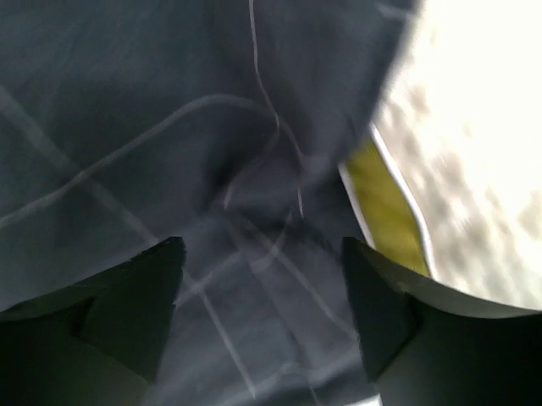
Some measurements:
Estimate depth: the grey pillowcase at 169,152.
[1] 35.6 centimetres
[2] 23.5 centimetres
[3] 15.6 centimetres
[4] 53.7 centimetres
[3]
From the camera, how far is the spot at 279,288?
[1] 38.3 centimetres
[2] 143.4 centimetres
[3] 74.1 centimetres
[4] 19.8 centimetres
[4]
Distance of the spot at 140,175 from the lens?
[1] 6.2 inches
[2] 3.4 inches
[1]
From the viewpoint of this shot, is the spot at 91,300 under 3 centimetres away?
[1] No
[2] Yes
[1]
